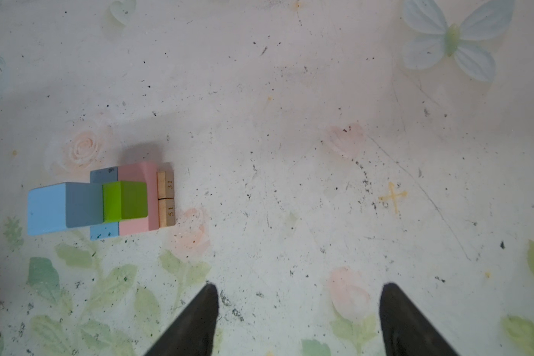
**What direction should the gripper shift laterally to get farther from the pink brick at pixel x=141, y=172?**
right

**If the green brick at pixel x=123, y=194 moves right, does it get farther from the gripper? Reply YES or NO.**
NO

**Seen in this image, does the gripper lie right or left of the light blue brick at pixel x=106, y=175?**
right

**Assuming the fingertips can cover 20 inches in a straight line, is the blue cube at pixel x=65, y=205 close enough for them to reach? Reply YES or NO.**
YES

